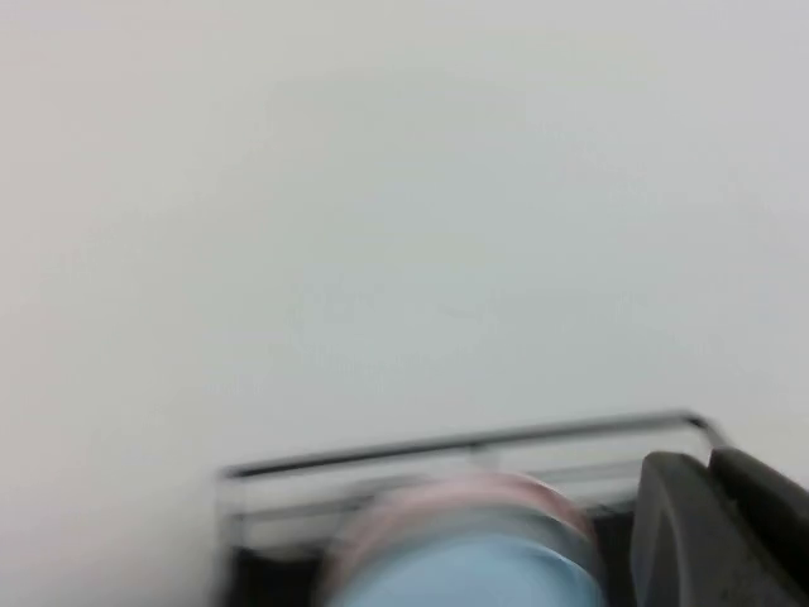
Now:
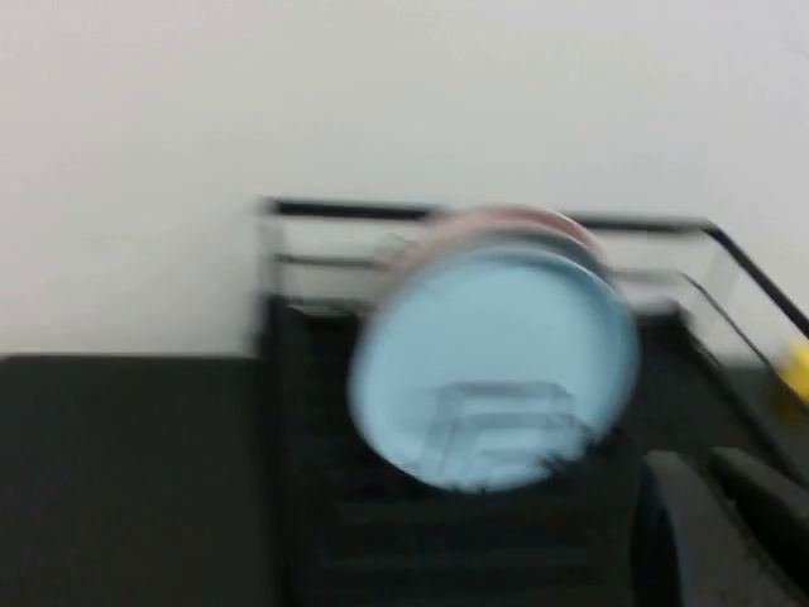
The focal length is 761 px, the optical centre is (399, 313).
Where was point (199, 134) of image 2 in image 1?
[146, 420]
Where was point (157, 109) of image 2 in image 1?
[101, 404]
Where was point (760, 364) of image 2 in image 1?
hidden
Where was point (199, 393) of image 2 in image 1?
out of view
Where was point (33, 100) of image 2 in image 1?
out of view
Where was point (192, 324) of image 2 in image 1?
[160, 590]
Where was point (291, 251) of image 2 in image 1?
[253, 508]
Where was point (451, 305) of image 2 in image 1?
[414, 583]
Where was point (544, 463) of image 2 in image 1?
out of view
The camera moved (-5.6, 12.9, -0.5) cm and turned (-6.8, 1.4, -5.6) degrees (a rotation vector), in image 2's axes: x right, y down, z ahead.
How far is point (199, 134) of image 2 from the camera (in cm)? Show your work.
Same point in image 1: (146, 420)
Lens distortion: small
Without the rotation = (146, 420) rotated by (6.8, -1.4, 5.6) degrees = (122, 304)
Parallax in y = 304 − 134 = 170 px
Pixels from centre = 304 − 313 = -9 px
Depth = (focal length × move down − pixels from centre × move ahead) ÷ parallax = (761 × 12.9 − (-9) × (-0.5)) ÷ 170 = (9816.9 − 4.5) ÷ 170 = 9812.4 ÷ 170 = 57.7 cm
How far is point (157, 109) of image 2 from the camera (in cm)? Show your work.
Same point in image 1: (101, 404)
Lens distortion: small
Without the rotation = (101, 404) rotated by (6.8, -1.4, 5.6) degrees = (78, 283)
Parallax in y = 283 − 109 = 174 px
Pixels from centre = 283 − 313 = -30 px
Depth = (focal length × move down − pixels from centre × move ahead) ÷ parallax = (761 × 12.9 − (-30) × (-0.5)) ÷ 174 = (9816.9 − 15) ÷ 174 = 9801.9 ÷ 174 = 56.3 cm
